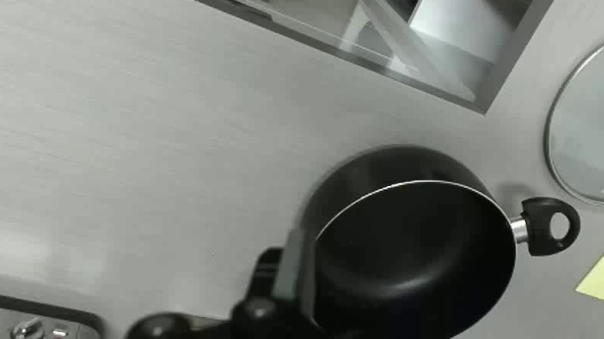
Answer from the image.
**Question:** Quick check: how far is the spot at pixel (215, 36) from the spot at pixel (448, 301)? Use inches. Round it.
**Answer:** 17 inches

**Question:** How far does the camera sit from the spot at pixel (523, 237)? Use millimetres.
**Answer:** 605 millimetres

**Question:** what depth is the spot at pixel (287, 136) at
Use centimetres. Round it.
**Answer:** 63 centimetres

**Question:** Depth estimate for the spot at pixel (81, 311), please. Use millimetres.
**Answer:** 729 millimetres

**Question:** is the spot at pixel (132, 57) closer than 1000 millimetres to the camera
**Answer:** yes

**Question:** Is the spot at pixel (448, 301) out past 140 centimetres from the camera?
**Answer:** no

